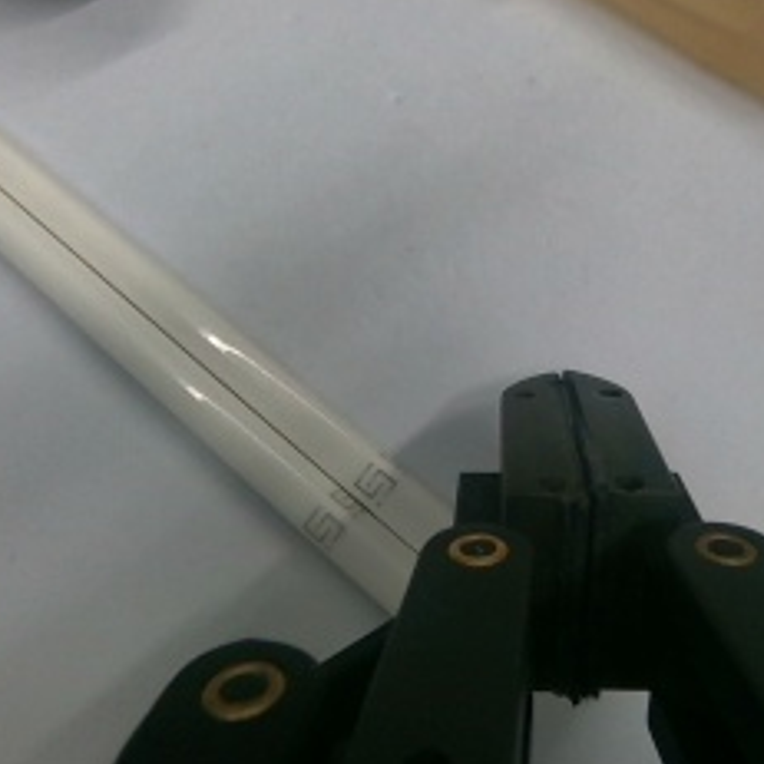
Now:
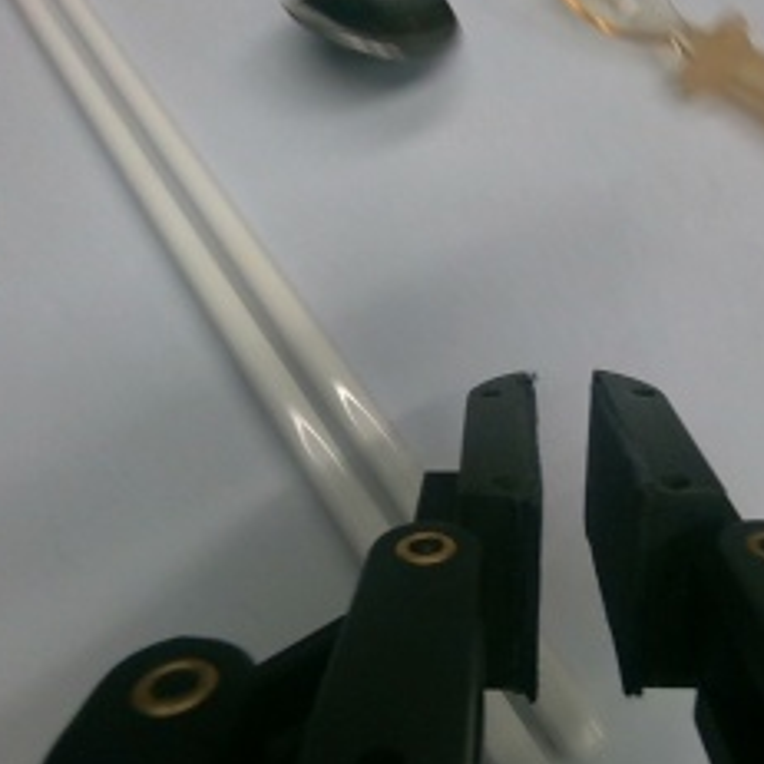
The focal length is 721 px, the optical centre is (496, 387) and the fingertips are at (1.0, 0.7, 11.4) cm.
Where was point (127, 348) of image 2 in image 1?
out of view
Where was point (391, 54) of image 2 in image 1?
out of view
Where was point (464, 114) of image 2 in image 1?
[194, 12]
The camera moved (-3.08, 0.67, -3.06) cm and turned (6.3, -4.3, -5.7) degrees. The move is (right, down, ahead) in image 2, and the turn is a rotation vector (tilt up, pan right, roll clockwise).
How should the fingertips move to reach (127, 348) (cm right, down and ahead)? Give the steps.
Same point in image 1: out of view, so can't triangulate
Depth by eye ≈ 13.5 cm
Right of the camera = (x − centre x) × depth / focal length = (127 − 496) × 13.5 / 721 = -6.9 cm
Down from the camera = (y − centre y) × depth / focal length = (348 − 387) × 13.5 / 721 = -0.7 cm
Offset = (right, down, depth) − fingertips = (-6.9, -0.7, 13.5) − (1.0, 0.7, 11.4) = (-7.9, -1.4, 2.1) cm
Would the fingertips close on that exact spot? no
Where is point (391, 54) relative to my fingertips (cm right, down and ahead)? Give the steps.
Same point in image 1: out of view, so can't triangulate
Depth by eye ≈ 15.6 cm
Right of the camera = (x − centre x) × depth / focal length = (391 − 496) × 15.6 / 721 = -2.3 cm
Down from the camera = (y − centre y) × depth / focal length = (54 − 387) × 15.6 / 721 = -7.2 cm
Offset = (right, down, depth) − fingertips = (-2.3, -7.2, 15.6) − (1.0, 0.7, 11.4) = (-3.3, -7.9, 4.2) cm
Would the fingertips close on that exact spot? no
